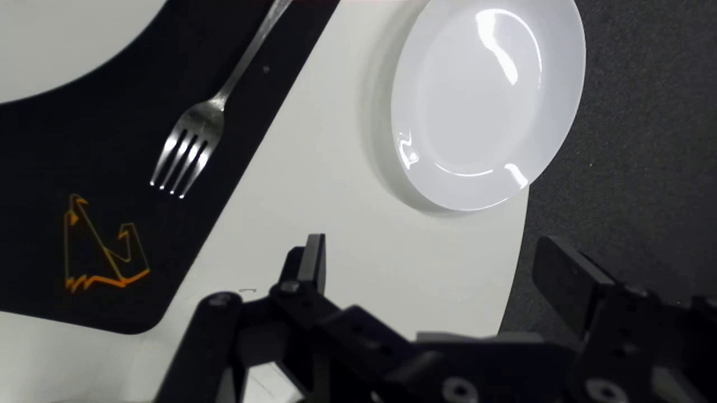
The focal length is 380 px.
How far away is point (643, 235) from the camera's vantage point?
1911 millimetres

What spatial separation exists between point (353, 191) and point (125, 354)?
194 mm

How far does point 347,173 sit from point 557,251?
16.7 centimetres

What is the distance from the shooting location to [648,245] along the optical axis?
1.966m

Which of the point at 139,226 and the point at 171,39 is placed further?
the point at 139,226

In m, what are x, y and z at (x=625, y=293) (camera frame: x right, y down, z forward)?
(0.076, 0.026, 0.107)

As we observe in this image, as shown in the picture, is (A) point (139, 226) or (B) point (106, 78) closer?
(B) point (106, 78)

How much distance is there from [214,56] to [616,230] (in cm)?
205.8

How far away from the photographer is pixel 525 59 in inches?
12.45

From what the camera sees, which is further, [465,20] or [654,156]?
[654,156]

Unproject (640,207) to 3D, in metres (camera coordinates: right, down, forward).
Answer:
(1.351, 0.030, 1.802)

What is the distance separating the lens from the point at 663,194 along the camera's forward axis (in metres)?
1.855

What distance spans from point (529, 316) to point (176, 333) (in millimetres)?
1802

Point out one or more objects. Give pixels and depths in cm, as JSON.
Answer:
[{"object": "fork", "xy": [201, 126], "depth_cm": 22.8}]

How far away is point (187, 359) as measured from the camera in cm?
8.5

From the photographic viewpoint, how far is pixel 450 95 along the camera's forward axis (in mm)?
299

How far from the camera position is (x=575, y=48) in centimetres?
31.5

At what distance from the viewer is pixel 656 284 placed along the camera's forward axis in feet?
7.125
